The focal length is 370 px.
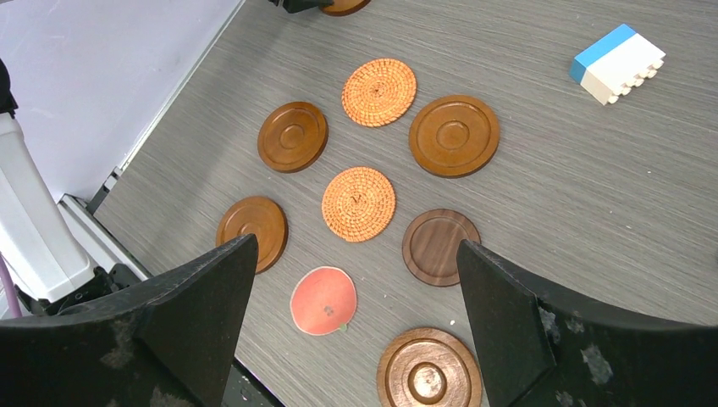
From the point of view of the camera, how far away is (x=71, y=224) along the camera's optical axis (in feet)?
2.073

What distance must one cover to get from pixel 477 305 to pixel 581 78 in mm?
412

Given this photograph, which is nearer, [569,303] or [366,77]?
[569,303]

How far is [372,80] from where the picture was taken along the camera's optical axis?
1.701ft

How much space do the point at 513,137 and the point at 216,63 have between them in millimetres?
509

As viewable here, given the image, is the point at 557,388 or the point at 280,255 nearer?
the point at 557,388

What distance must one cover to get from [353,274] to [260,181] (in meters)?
0.200

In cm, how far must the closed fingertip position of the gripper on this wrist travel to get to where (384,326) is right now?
29.8

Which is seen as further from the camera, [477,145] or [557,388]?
[477,145]

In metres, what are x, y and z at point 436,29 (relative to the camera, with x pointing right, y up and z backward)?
(0.107, 0.248, -0.516)

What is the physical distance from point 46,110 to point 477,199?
26.48 inches

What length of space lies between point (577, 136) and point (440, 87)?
177 millimetres

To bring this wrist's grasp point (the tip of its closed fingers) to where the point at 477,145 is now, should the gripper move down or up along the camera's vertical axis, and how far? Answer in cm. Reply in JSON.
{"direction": "up", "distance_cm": 8.8}

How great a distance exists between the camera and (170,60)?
2.271ft

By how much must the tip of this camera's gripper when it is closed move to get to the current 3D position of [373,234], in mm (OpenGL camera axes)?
(19, -20, -301)

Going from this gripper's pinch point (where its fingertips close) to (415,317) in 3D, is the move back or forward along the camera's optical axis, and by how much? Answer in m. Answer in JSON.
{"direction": "forward", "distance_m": 0.263}

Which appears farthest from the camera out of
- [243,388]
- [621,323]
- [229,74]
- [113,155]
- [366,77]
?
[113,155]

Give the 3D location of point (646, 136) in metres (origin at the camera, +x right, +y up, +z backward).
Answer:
(0.310, 0.075, -0.393)

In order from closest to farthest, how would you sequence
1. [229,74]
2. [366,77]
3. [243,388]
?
[243,388] < [366,77] < [229,74]

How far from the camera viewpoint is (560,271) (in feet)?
1.251

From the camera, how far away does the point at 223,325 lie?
0.116 metres

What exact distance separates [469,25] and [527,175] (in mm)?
234

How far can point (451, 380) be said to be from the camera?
14.75 inches

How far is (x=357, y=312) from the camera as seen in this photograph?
1.425 feet

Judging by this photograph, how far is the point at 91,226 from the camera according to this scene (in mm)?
612

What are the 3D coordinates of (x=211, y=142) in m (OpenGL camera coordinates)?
(-0.241, 0.101, -0.586)

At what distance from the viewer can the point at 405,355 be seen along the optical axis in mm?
396
